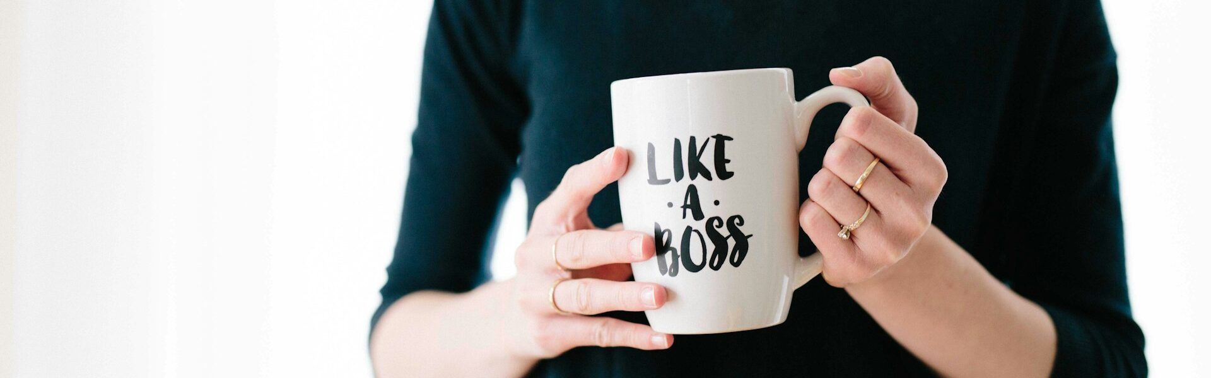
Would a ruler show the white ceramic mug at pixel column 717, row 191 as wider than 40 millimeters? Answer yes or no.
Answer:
yes
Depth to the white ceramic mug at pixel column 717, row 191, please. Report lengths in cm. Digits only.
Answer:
51.5
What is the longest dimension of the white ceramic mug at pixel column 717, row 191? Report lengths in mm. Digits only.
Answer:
120
